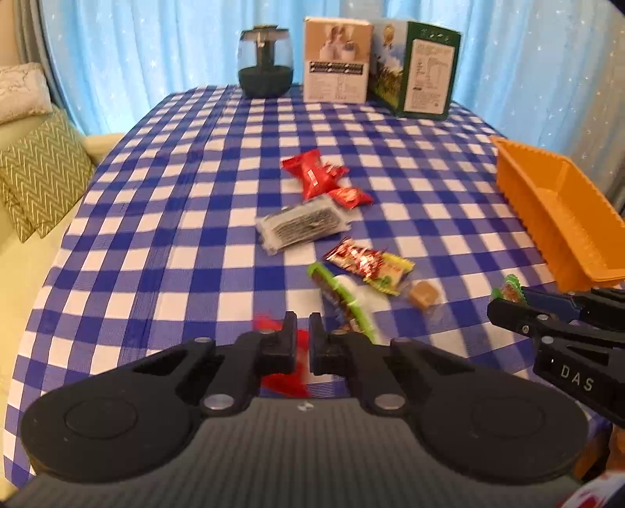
the point at (x=349, y=359) further than 5 cm from cam
Write 1 for yes and 0 for no. 1
For this image, determine the depth of the point at (x=259, y=53). Reply in plain English. Along the camera's viewing axis, the point at (x=259, y=53) is 52.4 cm out.
camera to the point at (x=223, y=108) distance pls
Reply in plain English. The picture puts the point at (x=223, y=108) at a depth of 52.9 cm.
What's the distance from my viewpoint to the point at (x=504, y=168)? Reply in plain English. Measured from the camera, the point at (x=504, y=168) is 33.1 cm away.
